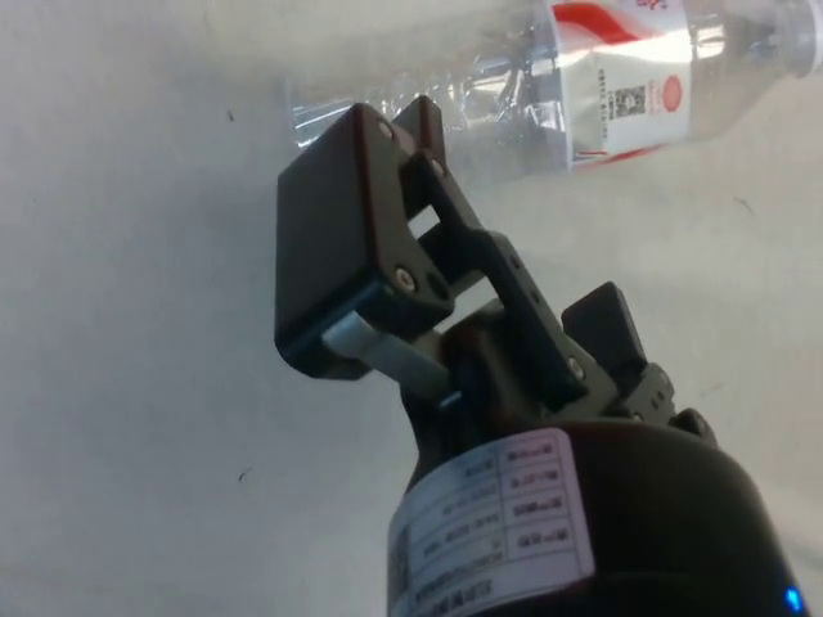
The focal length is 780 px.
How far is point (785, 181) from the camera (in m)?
0.40
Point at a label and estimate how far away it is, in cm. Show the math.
Location: (624, 50)
Edges: (563, 83), (691, 65)
Span in the image = √((691 − 563)² + (83 − 65)²) = 129 px
Actual span ≈ 4.8 cm
Depth = focal length × actual span / span in the image = 780 × 4.8 / 129 = 29.0 cm
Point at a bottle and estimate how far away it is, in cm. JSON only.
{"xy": [547, 86], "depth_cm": 30.4}
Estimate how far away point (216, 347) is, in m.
0.44
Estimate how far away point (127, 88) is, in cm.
34.5
